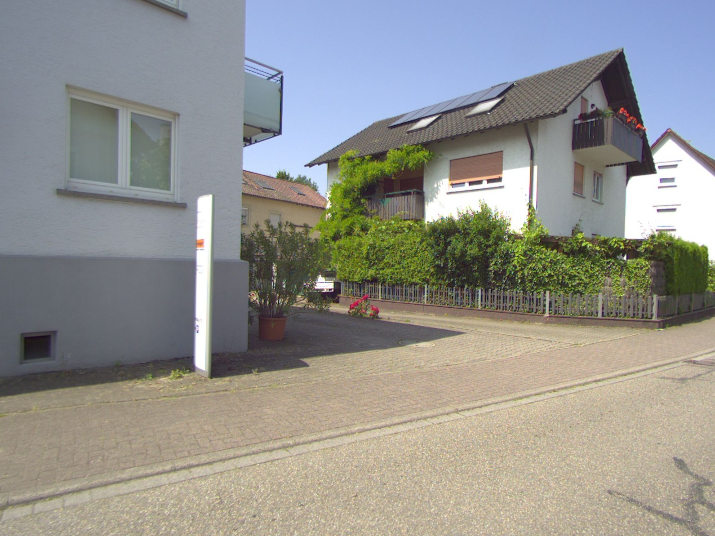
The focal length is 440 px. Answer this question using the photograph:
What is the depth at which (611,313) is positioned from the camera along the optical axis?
12.8 metres

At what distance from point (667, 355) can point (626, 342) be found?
1.29 metres

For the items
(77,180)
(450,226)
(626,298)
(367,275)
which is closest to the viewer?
(77,180)

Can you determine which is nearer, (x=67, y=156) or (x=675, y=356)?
(x=67, y=156)

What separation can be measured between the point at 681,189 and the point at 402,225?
1927 centimetres

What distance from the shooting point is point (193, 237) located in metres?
6.79

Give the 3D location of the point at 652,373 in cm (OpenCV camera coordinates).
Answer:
(462, 158, 694)

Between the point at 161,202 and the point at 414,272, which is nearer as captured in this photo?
the point at 161,202

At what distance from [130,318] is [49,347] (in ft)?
3.25

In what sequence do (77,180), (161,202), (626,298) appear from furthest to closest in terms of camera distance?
(626,298) > (161,202) > (77,180)

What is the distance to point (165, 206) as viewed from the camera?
661 cm

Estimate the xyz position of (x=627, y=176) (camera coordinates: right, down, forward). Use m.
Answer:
(17.04, -5.53, 28.07)

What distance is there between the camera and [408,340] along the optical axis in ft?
29.6

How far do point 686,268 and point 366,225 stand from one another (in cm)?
1255

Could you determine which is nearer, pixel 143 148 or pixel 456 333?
pixel 143 148

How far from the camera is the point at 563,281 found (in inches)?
533

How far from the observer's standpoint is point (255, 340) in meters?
8.27

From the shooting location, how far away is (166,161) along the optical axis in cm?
671

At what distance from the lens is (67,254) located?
5721 mm

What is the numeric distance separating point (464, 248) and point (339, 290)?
253 inches

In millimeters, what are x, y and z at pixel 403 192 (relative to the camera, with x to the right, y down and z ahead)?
(2484, -3899, 24042)

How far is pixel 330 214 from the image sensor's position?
21876 millimetres

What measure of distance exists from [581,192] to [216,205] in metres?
17.3
